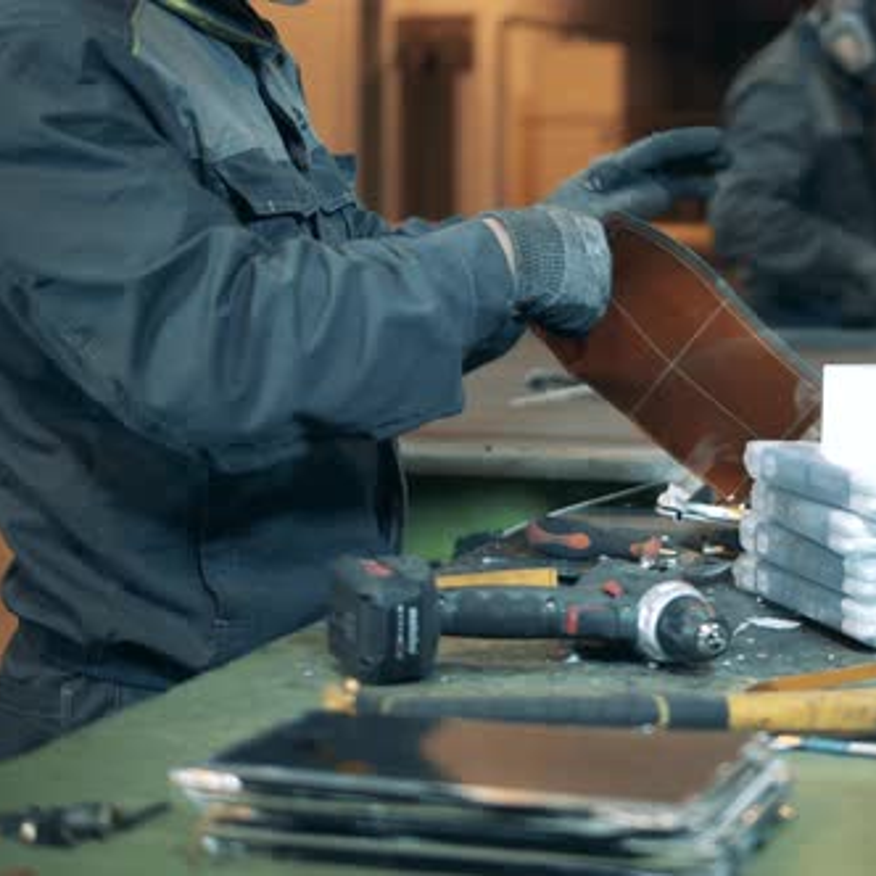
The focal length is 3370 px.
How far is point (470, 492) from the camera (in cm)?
267.5
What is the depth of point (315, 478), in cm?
199.8
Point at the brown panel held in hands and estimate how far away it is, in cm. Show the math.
Pixel: (689, 360)
Endpoints: (608, 222), (763, 439)
Apparent size = sqrt((763 - 608)^2 + (439 - 222)^2) = 267 px
True size ≈ 17.3 cm
Distance from the camera = focal length * true size / apparent size = 3370 * 17.3 / 267 = 218.4 cm
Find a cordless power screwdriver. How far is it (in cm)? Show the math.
Pixel: (418, 616)
Endpoints: (328, 616), (724, 621)
Apparent size = sqrt((724 - 328)^2 + (621 - 616)^2) = 396 px
True size ≈ 21.0 cm
Distance from the camera = focal length * true size / apparent size = 3370 * 21.0 / 396 = 178.7 cm
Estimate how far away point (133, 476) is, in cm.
194.4
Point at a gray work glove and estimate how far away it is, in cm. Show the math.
Pixel: (647, 175)
Endpoints: (550, 204), (721, 149)
Apparent size = sqrt((721 - 550)^2 + (204 - 149)^2) = 180 px
True size ≈ 11.9 cm
Distance from the camera = focal length * true size / apparent size = 3370 * 11.9 / 180 = 222.8 cm
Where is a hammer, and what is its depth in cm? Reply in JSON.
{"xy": [705, 708], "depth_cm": 164.6}
